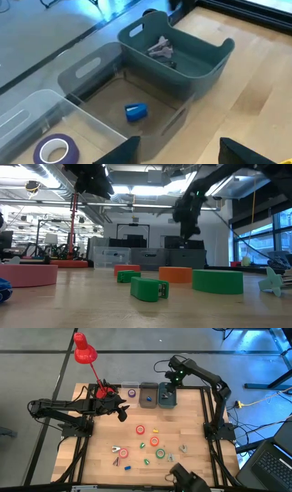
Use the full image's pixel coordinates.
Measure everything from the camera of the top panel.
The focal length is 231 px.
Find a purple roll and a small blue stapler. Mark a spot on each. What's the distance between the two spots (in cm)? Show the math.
Purple roll: pixel (56, 152), depth ≈ 36.9 cm
Small blue stapler: pixel (135, 111), depth ≈ 40.2 cm
Offset in the image plane ≈ 14.1 cm
Depth offset = 40.2 − 36.9 = 3.3 cm
Distance = √(offset in the image plane² + depth offset²) = √(14.1² + 3.3²) = 14.5 cm
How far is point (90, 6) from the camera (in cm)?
239.3
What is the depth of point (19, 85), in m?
1.671
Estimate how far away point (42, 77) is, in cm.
172.7
